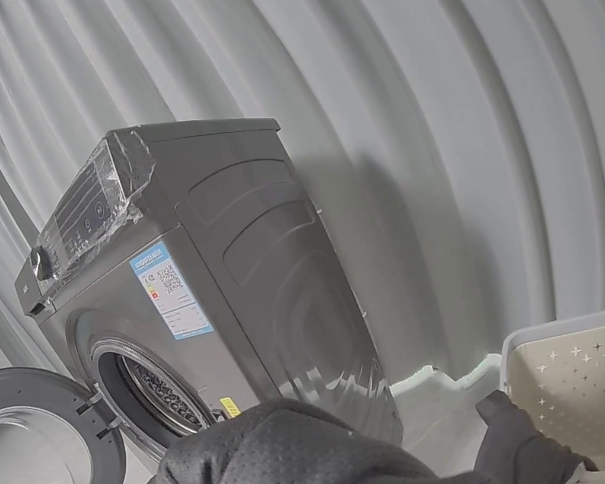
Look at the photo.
Prompt: The point at (27, 282) is how far from the camera, in centimeters?
Response: About 47.1 cm.

Prompt: Compare the depth of the point at (121, 203) and the point at (387, 318); which is closer to the camera?
Response: The point at (121, 203) is closer.

Prompt: Farther one, the point at (240, 147) or the point at (442, 406)?
Response: The farther one is the point at (442, 406).

Prompt: Quick one: depth of the point at (6, 468), in centimeters?
Response: It's 35.7 cm away.

Prompt: Q: distance between the point at (27, 282) and the point at (121, 203), in centimeters?
Response: 44.1 cm or so.

Prompt: Camera distance of the point at (306, 124), in centimeters?
Response: The depth is 79.3 cm.

